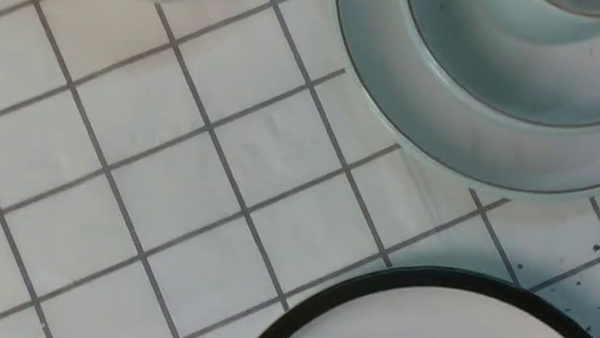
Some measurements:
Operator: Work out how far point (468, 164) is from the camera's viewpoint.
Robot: Estimated at 38.2 cm.
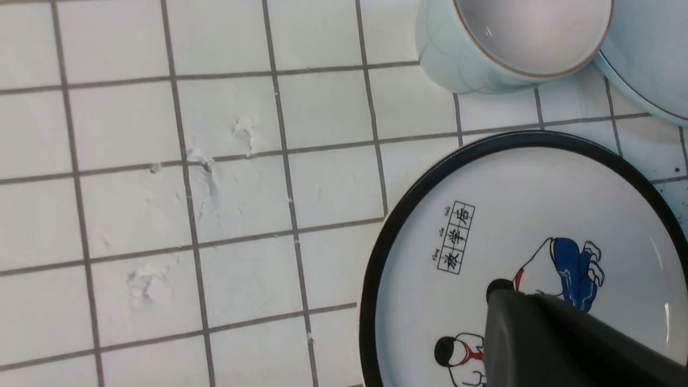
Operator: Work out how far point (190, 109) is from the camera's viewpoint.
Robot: Estimated at 23.2 cm.
